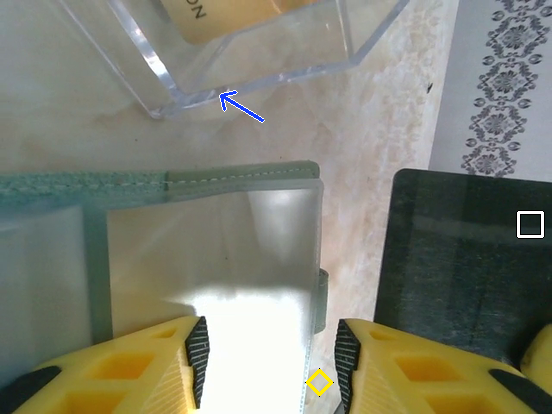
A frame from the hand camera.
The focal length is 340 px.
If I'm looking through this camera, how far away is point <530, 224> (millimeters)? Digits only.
86
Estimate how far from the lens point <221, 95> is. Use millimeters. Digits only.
103
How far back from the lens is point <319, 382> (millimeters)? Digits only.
241
